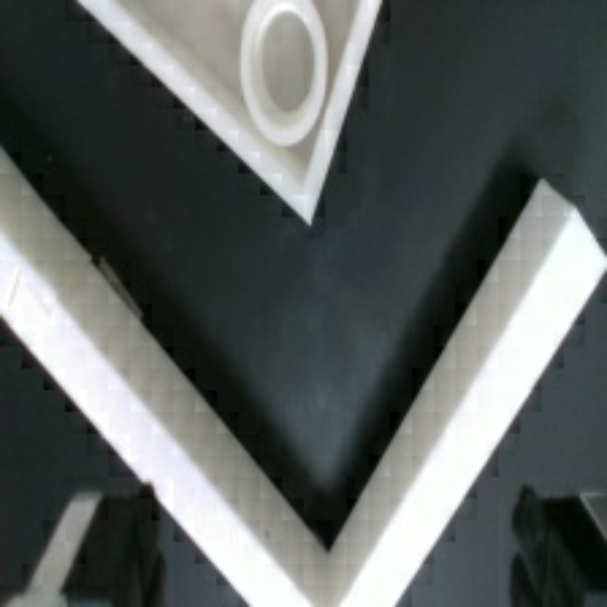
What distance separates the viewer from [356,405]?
8.60 inches

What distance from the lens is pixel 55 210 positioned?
205mm

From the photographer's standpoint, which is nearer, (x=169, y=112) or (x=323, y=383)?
(x=169, y=112)

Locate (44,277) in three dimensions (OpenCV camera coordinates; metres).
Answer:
(-0.114, -0.005, 0.186)

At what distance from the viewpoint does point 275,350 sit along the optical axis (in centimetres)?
21.4

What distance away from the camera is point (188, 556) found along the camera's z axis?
241 millimetres

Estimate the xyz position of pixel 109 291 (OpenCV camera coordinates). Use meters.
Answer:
(-0.096, -0.002, 0.208)

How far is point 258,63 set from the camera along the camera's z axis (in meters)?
0.171

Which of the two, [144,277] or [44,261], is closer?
[44,261]

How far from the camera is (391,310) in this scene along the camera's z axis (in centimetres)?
20.8

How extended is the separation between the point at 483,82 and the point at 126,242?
0.169m

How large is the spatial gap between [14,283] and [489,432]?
20.8cm

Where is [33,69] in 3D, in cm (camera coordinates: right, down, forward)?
(-12.3, -5.8, 19.2)

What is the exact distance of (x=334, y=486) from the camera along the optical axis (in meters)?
0.228

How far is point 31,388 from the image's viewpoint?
0.736 feet

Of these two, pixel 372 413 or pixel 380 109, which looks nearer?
pixel 380 109

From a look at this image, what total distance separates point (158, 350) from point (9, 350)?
7.9cm

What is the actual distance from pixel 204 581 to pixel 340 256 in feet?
0.433

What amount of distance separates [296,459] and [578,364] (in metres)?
0.141

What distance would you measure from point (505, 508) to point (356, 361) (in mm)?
92

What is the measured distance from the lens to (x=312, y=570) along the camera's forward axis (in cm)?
21.8
